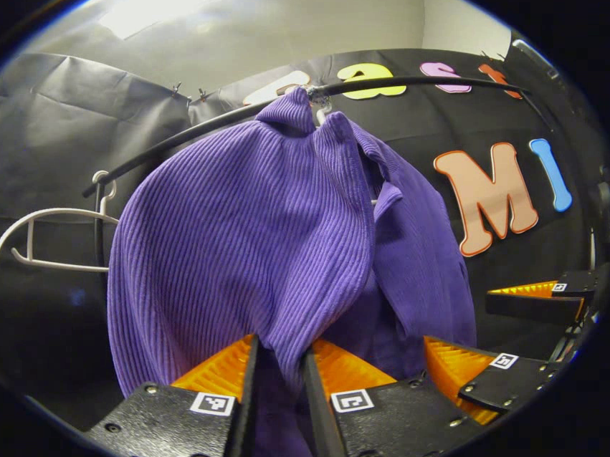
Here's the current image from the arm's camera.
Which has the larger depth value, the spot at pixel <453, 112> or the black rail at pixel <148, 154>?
Farther: the spot at pixel <453, 112>
